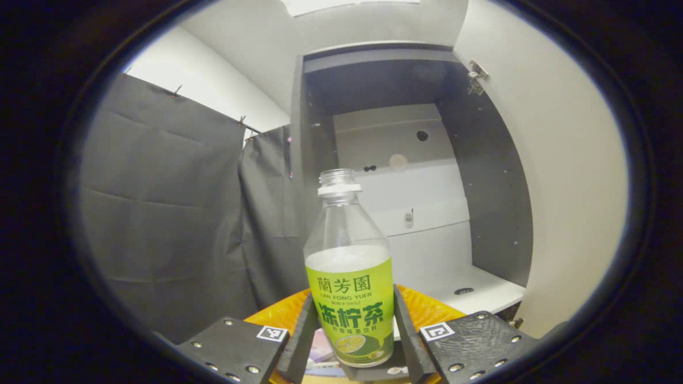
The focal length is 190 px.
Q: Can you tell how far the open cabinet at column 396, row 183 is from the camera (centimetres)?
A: 53.0
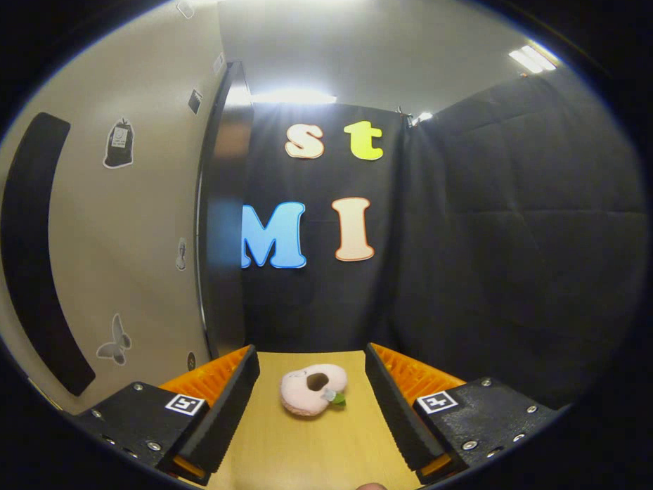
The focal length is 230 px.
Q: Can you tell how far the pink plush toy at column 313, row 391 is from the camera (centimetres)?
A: 43.7
